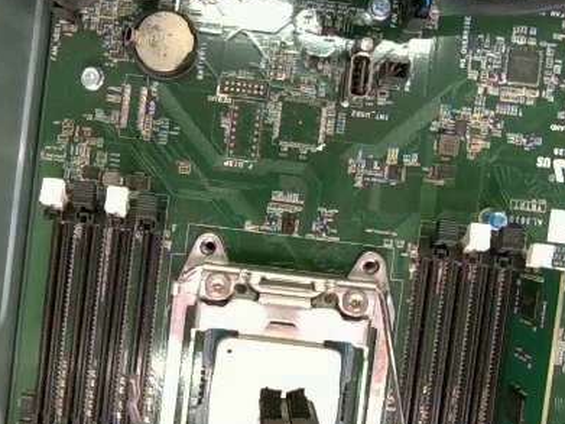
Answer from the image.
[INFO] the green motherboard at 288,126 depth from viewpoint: 201 millimeters.
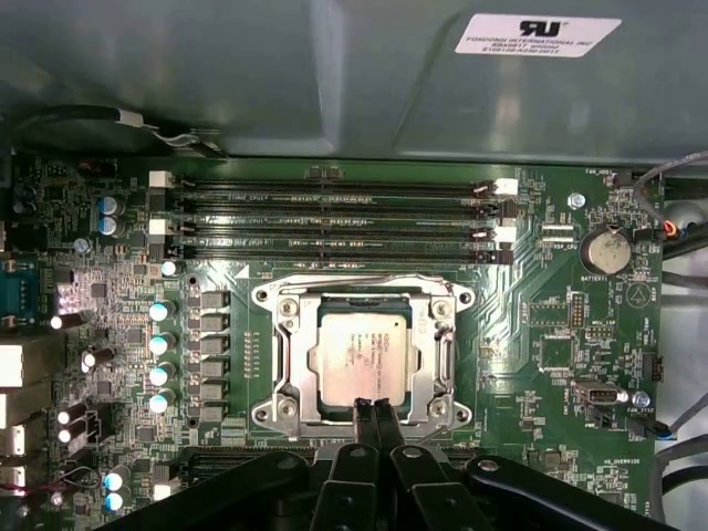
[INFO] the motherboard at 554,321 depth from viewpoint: 211 millimeters.
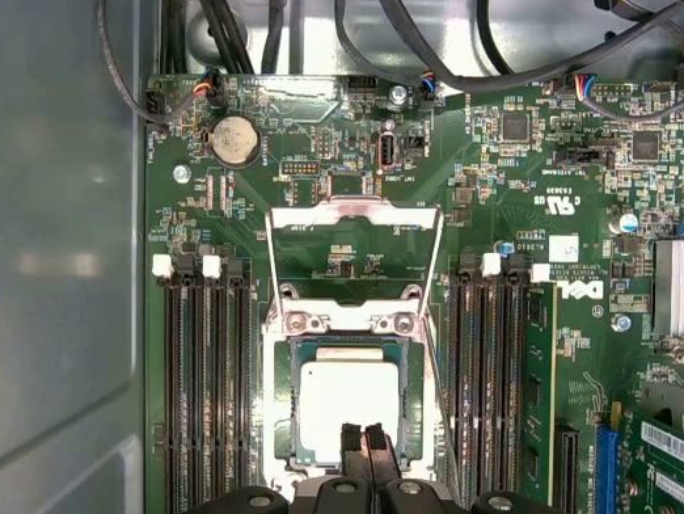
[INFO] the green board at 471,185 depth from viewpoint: 232 millimeters.
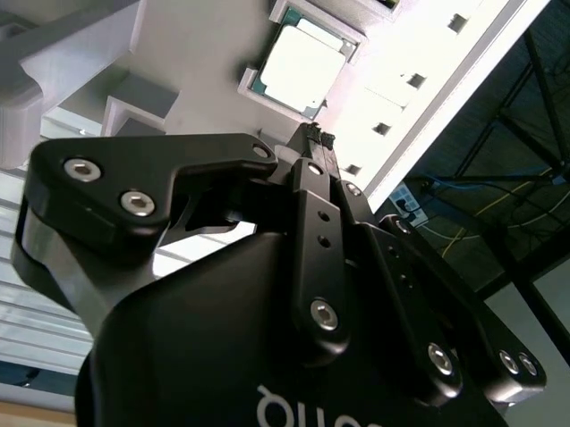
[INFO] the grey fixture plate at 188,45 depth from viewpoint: 219 millimeters.
